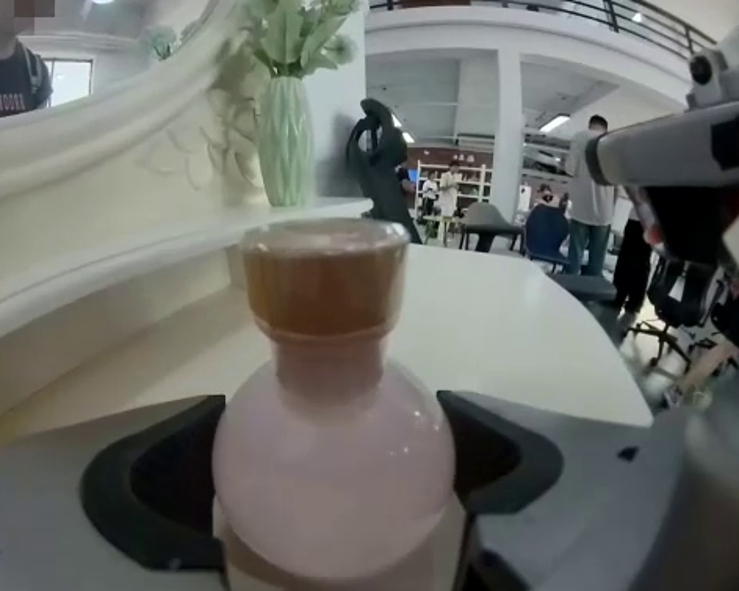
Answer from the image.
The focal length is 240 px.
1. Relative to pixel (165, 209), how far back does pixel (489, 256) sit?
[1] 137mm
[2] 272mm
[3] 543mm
2
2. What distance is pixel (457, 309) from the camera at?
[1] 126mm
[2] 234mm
2
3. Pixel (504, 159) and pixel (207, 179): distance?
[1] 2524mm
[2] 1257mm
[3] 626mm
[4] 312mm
1
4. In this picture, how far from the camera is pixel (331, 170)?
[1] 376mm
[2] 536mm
2
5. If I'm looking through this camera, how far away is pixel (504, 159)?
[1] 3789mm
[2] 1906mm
2
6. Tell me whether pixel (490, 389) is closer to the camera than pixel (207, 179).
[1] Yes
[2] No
1
